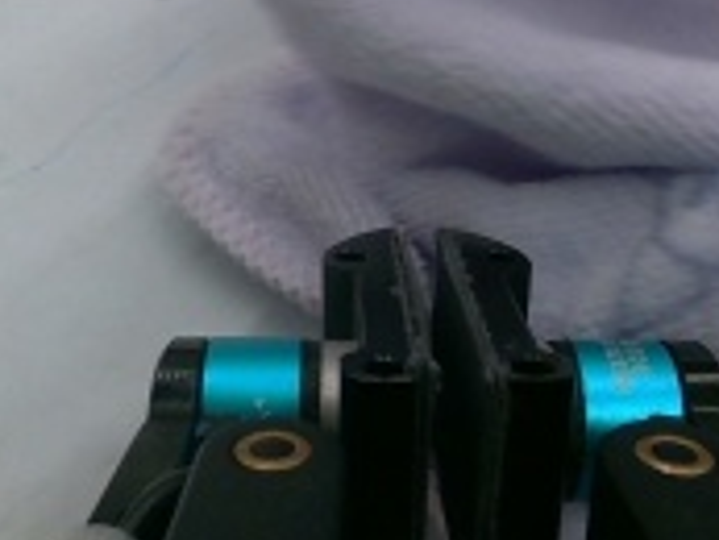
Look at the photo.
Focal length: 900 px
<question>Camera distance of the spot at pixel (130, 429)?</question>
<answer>106 mm</answer>
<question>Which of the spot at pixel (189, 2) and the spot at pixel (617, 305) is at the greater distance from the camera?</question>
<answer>The spot at pixel (189, 2)</answer>
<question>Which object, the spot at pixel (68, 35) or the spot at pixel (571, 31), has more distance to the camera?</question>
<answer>The spot at pixel (68, 35)</answer>
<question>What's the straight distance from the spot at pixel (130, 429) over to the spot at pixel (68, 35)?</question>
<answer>63 mm</answer>
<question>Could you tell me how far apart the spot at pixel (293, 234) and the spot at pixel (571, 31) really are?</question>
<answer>36 mm</answer>
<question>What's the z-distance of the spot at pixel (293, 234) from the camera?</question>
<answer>99 mm</answer>
